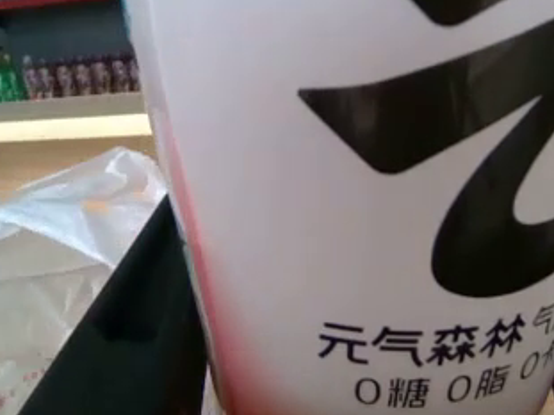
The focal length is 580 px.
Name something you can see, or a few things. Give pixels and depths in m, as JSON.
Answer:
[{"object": "bottle", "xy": [455, 134], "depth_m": 0.054}]

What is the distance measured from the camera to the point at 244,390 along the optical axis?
3.25 inches

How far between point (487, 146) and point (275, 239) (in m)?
0.024

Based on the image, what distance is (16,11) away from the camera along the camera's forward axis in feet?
6.898

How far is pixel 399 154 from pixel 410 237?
0.033 feet

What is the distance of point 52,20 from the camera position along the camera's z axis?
2.086 metres

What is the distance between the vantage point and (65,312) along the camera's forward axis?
0.527m

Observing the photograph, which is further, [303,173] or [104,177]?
[104,177]

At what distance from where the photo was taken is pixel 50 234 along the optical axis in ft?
1.195

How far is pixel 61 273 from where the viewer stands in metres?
0.520

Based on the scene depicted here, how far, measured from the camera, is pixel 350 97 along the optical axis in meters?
0.052

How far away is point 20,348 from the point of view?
0.493 m

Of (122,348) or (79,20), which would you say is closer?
(122,348)

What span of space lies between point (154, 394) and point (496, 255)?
4.4 centimetres

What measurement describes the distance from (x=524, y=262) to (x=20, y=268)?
492 millimetres

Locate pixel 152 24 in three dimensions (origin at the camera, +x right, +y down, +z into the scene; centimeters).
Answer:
(-1.2, -1.8, 5.7)

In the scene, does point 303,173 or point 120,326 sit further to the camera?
point 120,326

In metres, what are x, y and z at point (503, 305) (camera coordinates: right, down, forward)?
(0.027, 0.012, 0.067)
